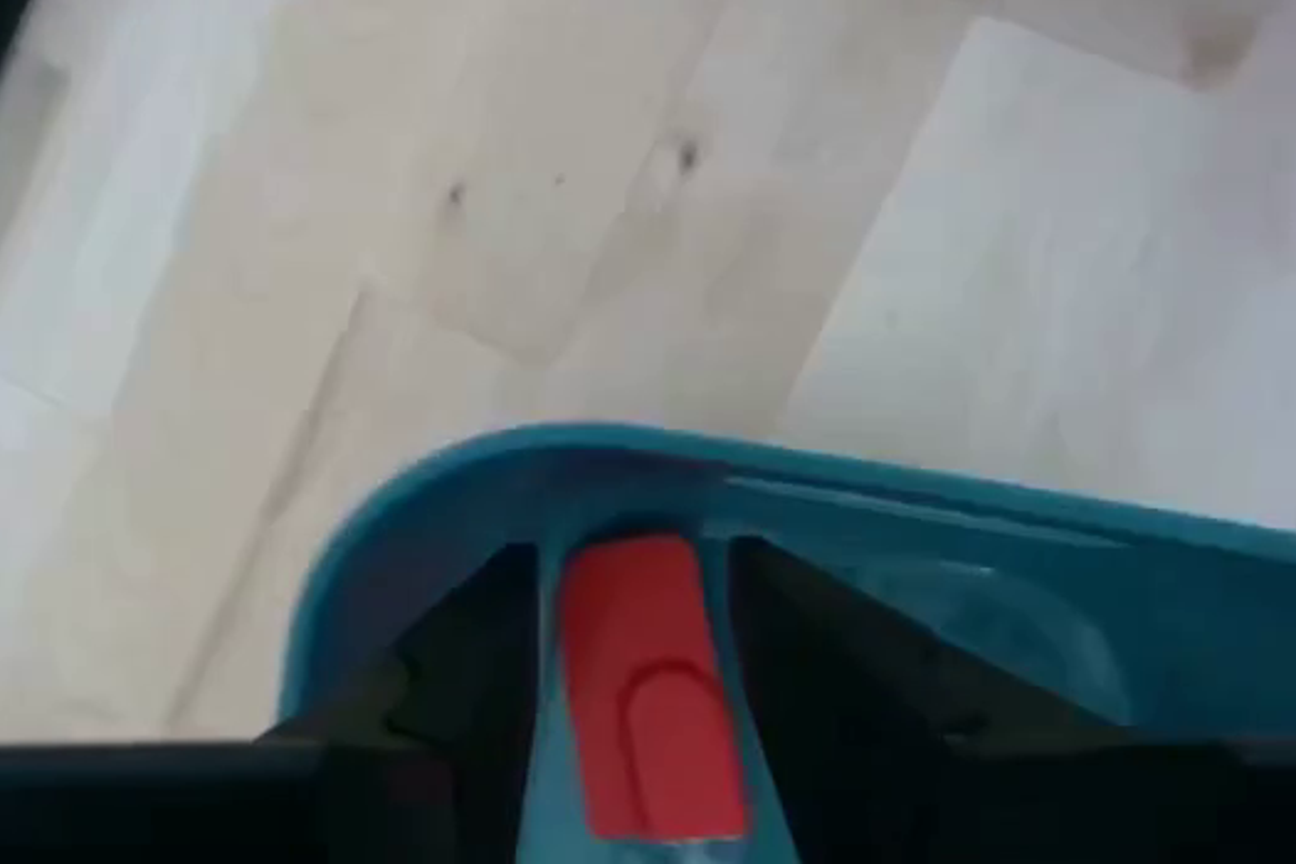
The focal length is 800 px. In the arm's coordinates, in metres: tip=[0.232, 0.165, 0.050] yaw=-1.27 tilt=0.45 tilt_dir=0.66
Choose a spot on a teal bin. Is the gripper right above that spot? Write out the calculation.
Teal bin: pixel (1151, 608)
Going straight down, the gripper lands at: (648, 540)
Gap right in the picture ≈ 0.084 m
Gap up in the picture ≈ -0.009 m
Picture right, in the arm's axes = (cos(yaw), sin(yaw)) = (cos(-1.27), sin(-1.27)) = (0.296, -0.955)
Picture up, in the arm's axes = (-sin(yaw), cos(yaw)) = (0.955, 0.296)
Move = gap right × picture right + gap up × picture up = 0.084 × (0.296, -0.955) + (-0.009) × (0.955, 0.296) = (0.016, -0.083) m
Target = tip + move = (0.232, 0.165) + (0.016, -0.083) = (0.248, 0.082) m
Length of the move = √(0.016² + (-0.083)²) = 0.085 m
Lined up (within 0.02 m)? 0.085 ≥ 0.02, so no
